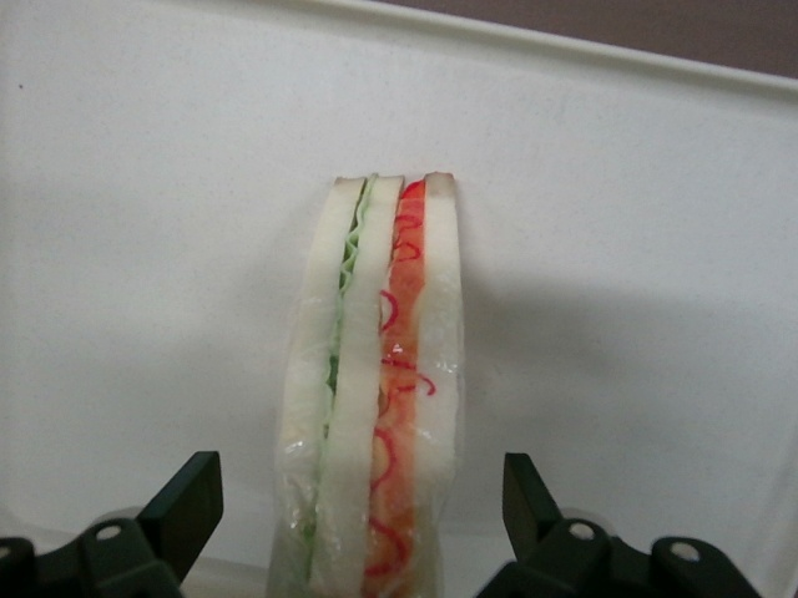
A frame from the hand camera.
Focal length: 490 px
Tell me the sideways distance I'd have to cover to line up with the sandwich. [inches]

Right: 0.2 inches.

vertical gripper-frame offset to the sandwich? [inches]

Up: 1.3 inches.

